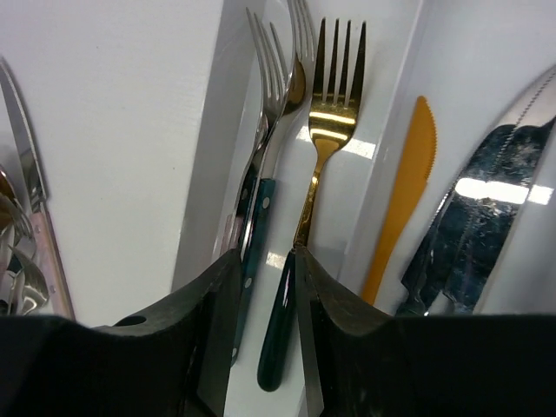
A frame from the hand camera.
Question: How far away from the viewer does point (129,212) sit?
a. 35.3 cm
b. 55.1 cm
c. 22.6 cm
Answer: c. 22.6 cm

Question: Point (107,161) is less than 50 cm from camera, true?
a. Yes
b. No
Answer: a. Yes

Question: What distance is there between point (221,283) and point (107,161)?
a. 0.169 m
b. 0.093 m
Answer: a. 0.169 m

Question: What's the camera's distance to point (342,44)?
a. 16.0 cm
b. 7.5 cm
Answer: a. 16.0 cm

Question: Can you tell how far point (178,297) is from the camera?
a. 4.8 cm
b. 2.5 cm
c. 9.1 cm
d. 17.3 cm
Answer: c. 9.1 cm

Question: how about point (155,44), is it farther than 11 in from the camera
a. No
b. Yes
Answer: a. No

